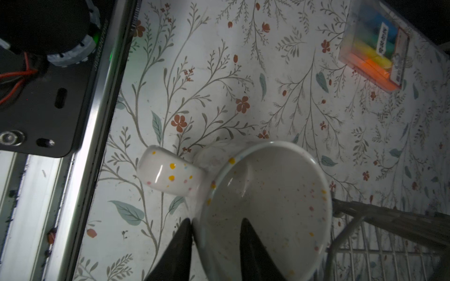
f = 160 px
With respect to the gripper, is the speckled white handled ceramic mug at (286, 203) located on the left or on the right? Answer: Right.
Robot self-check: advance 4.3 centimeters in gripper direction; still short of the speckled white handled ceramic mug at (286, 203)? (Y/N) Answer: N.
